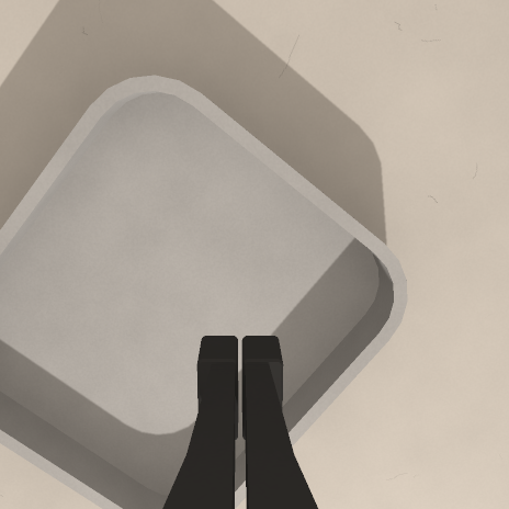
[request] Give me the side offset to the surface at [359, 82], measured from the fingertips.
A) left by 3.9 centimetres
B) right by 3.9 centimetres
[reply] B) right by 3.9 centimetres
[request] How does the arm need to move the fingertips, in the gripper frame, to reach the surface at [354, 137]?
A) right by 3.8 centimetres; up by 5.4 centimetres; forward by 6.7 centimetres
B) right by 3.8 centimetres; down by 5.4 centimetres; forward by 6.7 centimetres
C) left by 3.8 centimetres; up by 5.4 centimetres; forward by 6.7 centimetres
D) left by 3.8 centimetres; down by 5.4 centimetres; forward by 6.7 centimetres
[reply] A) right by 3.8 centimetres; up by 5.4 centimetres; forward by 6.7 centimetres
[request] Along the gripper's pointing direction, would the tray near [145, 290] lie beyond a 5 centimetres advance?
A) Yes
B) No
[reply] A) Yes
